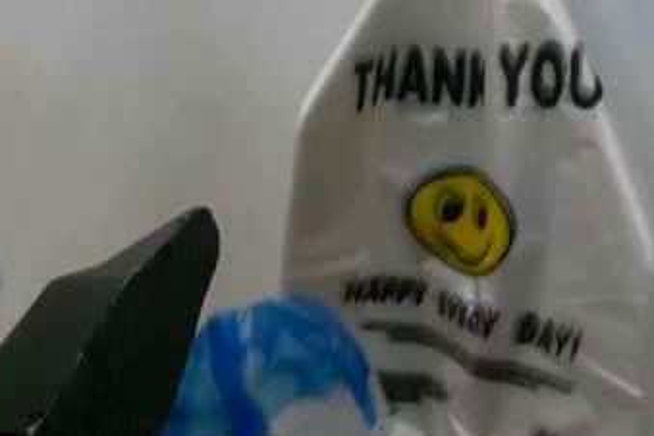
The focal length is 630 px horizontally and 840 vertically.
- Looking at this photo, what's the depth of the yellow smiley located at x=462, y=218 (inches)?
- Around 20.2 in.
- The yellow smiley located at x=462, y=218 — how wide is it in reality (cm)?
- Around 8.6 cm.
